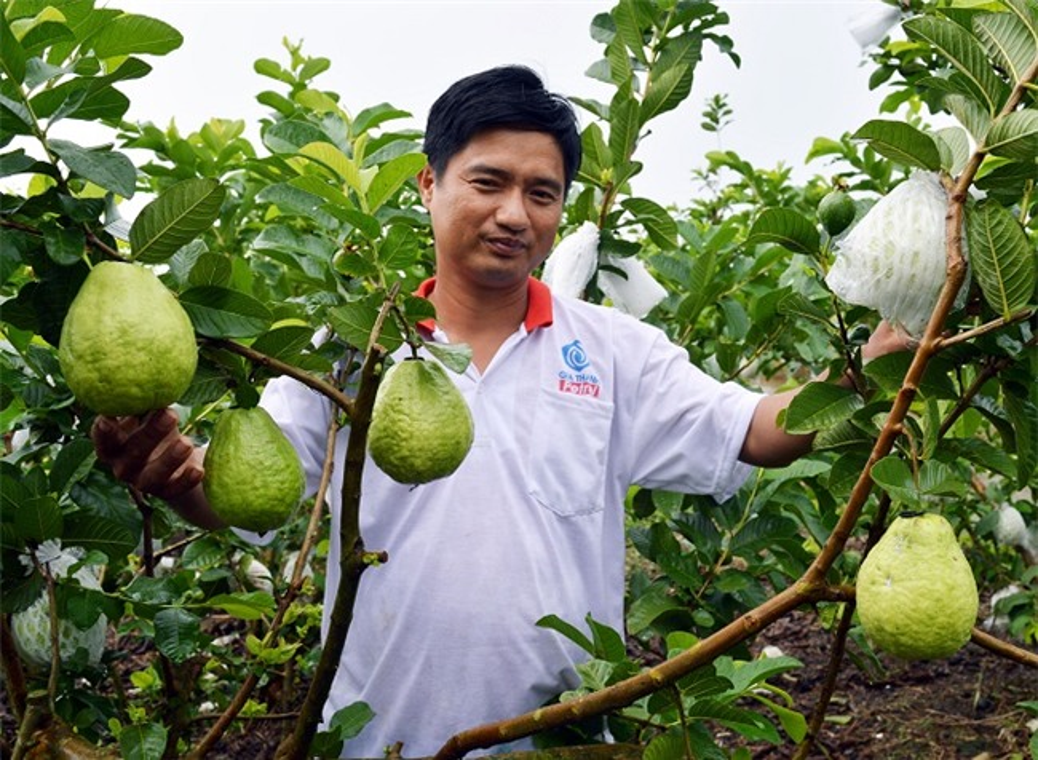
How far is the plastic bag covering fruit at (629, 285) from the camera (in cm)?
212.5
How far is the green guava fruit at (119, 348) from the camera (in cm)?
86.9
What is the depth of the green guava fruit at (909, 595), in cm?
88.2
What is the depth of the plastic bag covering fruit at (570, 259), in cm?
197.1
